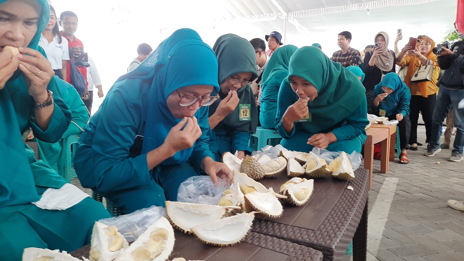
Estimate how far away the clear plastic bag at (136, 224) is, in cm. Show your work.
Edge pixels: (103, 223), (164, 207)
Actual size ≈ 18.1 cm
Size in pixels = sqrt((164 - 103)^2 + (223 - 207)^2) = 63 px
Focal length ≈ 310 px
Depth = focal length * actual size / size in pixels = 310 * 18.1 / 63 = 89.1 cm
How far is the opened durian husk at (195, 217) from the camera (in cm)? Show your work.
Edge pixels: (165, 207), (225, 213)
Actual size ≈ 17.1 cm
Size in pixels = sqrt((225 - 165)^2 + (213 - 207)^2) = 60 px
Depth = focal length * actual size / size in pixels = 310 * 17.1 / 60 = 88.3 cm
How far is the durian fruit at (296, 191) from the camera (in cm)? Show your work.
Edge pixels: (279, 191), (313, 191)
Actual size ≈ 12.0 cm
Size in pixels = 313 - 279 = 34 px
Depth = focal length * actual size / size in pixels = 310 * 12.0 / 34 = 109.4 cm
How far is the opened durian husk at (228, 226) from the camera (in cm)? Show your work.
Edge pixels: (191, 230), (257, 212)
Actual size ≈ 18.0 cm
Size in pixels = sqrt((257 - 191)^2 + (230 - 212)^2) = 68 px
Depth = focal length * actual size / size in pixels = 310 * 18.0 / 68 = 82.1 cm
